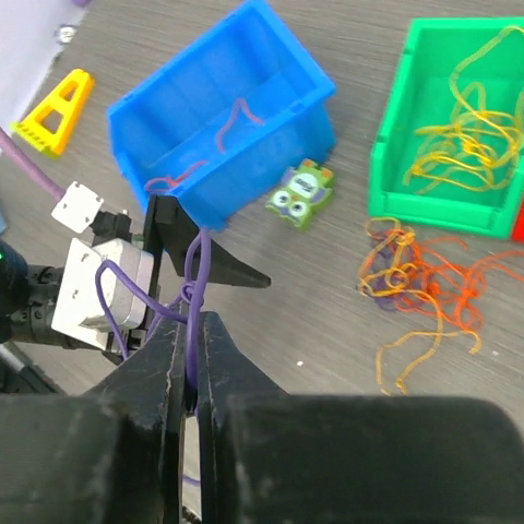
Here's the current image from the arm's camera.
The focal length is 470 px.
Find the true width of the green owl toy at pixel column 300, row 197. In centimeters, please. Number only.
5.5

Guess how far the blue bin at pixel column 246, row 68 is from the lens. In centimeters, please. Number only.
55.0

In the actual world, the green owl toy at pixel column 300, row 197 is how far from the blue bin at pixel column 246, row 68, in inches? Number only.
6.8

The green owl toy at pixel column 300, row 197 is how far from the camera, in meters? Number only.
0.505

